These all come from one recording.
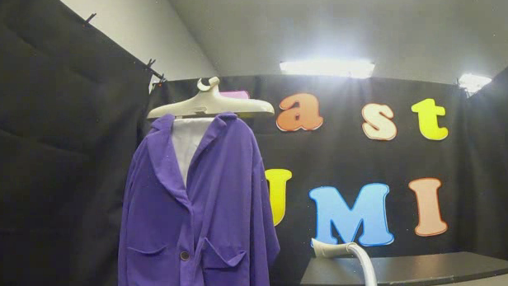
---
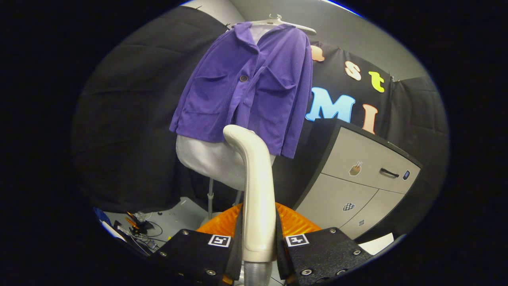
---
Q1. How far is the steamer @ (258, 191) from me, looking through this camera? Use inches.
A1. I'd estimate 4.4in.

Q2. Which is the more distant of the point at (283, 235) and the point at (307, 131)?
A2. It would be the point at (307, 131).

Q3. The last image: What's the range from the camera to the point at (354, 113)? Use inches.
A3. Looks like 29.3in.

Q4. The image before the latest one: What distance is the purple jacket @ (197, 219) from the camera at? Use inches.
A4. 23.2in or so.

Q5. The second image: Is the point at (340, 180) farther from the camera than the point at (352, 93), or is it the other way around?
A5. the point at (352, 93)

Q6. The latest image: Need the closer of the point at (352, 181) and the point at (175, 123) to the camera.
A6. It looks like the point at (352, 181) is nearer.

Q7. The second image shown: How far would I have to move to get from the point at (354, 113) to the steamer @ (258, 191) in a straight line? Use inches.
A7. Best guess: 40.2in.

